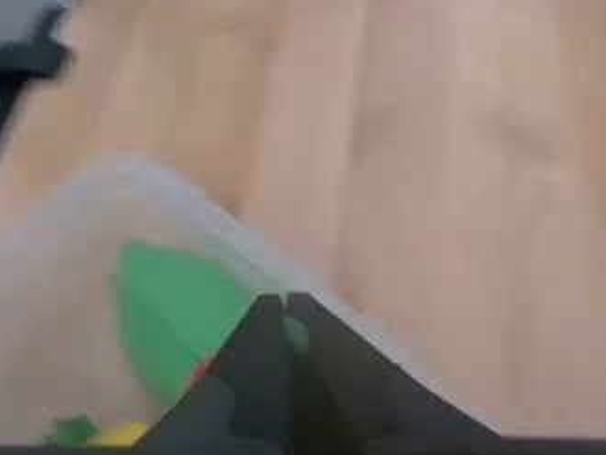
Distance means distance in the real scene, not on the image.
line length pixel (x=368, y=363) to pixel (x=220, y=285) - 132 millimeters
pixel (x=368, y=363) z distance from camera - 78 millimeters
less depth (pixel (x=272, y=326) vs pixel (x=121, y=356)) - Pixel (x=272, y=326)
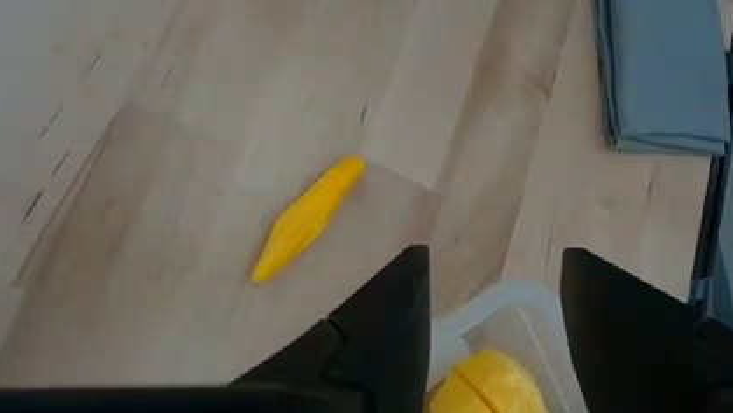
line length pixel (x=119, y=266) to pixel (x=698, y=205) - 343 millimeters
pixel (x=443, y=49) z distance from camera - 279 millimeters
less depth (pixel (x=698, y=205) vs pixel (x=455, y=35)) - Pixel (x=455, y=35)
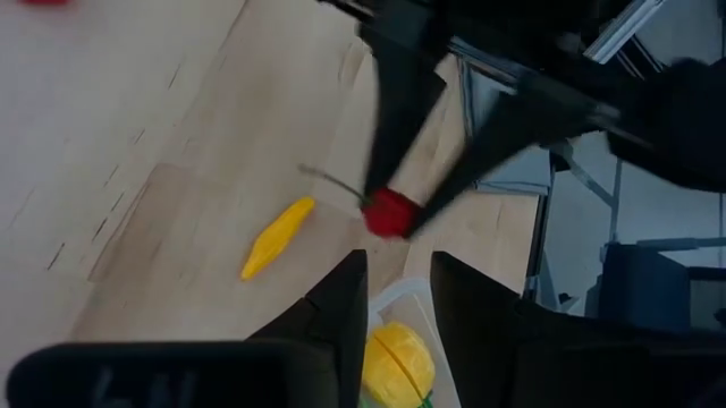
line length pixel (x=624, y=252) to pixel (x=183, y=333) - 1449 millimeters
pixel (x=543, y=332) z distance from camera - 60 millimeters
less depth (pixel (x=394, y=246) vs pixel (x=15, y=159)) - Pixel (x=15, y=159)
